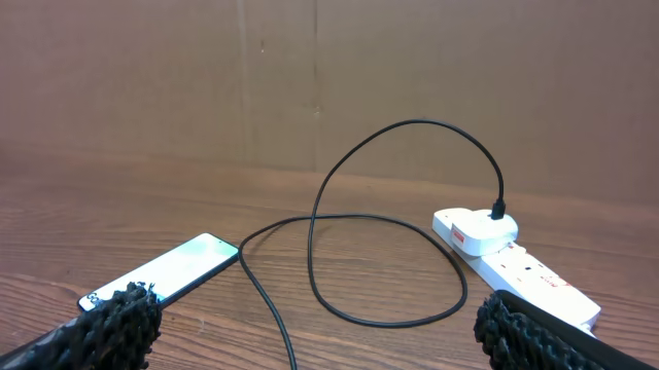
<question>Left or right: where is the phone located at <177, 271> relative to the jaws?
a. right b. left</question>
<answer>b</answer>
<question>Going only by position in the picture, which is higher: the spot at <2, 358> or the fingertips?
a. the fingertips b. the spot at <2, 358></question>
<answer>a</answer>
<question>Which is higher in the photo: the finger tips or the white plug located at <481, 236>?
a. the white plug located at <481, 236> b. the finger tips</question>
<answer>a</answer>
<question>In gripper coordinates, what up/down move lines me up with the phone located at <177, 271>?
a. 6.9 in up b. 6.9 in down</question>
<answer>b</answer>
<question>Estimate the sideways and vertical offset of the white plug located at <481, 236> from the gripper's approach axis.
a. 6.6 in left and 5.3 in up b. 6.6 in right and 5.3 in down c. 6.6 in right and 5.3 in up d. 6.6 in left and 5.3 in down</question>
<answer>b</answer>
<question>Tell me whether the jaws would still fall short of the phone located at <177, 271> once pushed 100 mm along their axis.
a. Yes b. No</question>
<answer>a</answer>
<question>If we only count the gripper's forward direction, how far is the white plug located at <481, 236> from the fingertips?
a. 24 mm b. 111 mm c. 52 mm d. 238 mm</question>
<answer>d</answer>
